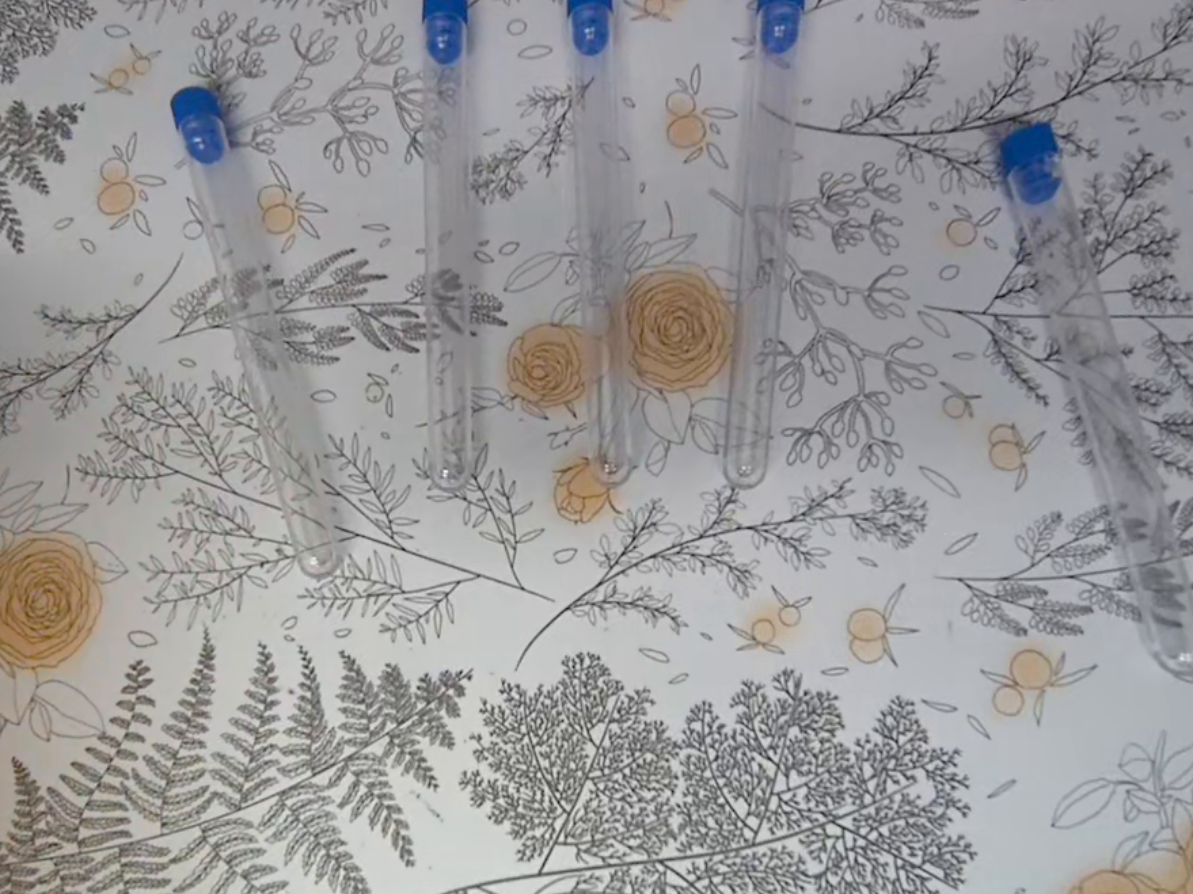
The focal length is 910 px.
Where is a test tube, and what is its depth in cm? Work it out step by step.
Pixel: (1030, 156)
Edge pixels: (1018, 130), (1189, 678)
Size in pixels = √((1189 - 1018)² + (678 - 130)²) = 574 px
Real size ≈ 16.1 cm
Depth = focal length · real size / size in pixels = 910 · 16.1 / 574 = 25.5 cm
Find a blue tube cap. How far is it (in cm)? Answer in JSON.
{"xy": [198, 111], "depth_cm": 30.0}
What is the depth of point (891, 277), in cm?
29.2
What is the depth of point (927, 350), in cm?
28.7
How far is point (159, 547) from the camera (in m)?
0.286
